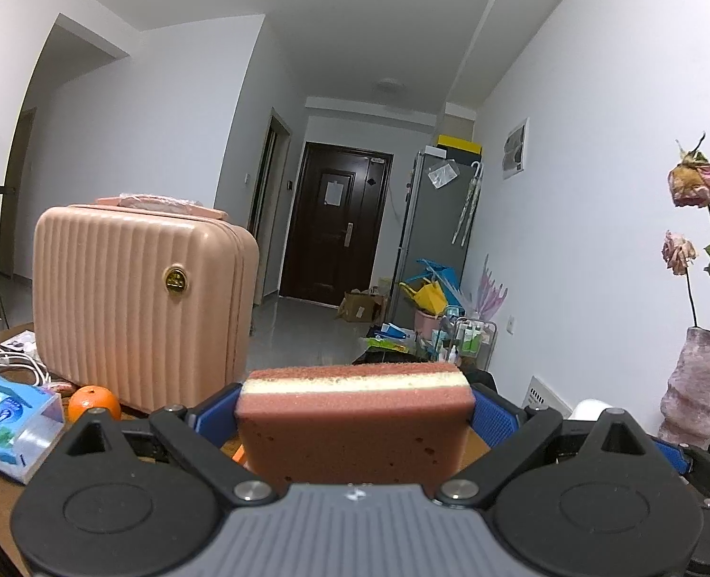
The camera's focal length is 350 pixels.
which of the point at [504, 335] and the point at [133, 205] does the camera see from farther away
the point at [504, 335]

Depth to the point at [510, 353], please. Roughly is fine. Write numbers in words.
one hundred sixty-two centimetres

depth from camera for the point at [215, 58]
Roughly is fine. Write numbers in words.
two hundred twenty-five centimetres

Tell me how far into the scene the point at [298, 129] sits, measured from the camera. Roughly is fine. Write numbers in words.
four hundred nine centimetres

